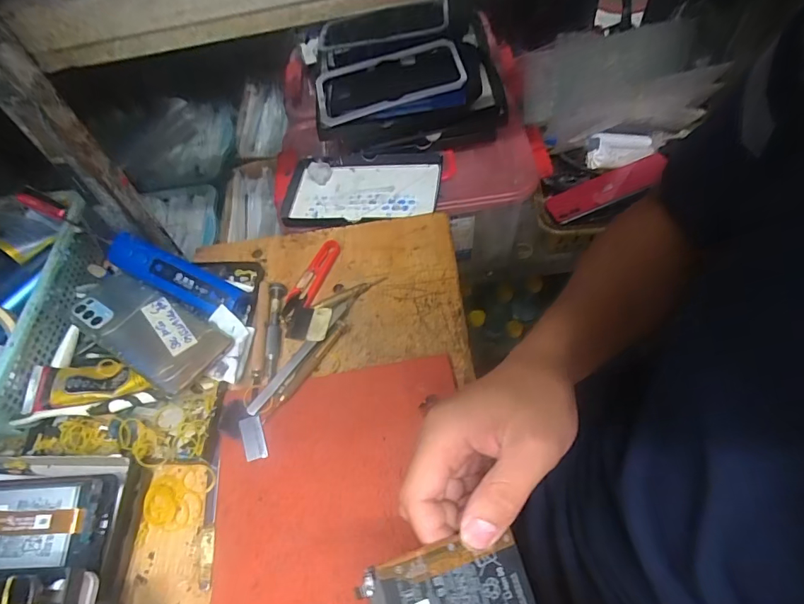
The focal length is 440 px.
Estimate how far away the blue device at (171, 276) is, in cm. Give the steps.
Endpoints: (109, 245), (250, 313)
Physical span ≈ 14.8 cm
Span in the image = √((250 − 109)² + (313 − 245)²) = 157 px
Distance from the camera = focal length × physical span / span in the image = 440 × 14.8 / 157 = 41.5 cm
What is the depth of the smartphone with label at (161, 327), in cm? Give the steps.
Endpoints: (87, 283), (203, 375)
Physical span ≈ 13.6 cm
Span in the image = √((203 − 87)² + (375 − 283)²) = 148 px
Distance from the camera = focal length × physical span / span in the image = 440 × 13.6 / 148 = 40.4 cm
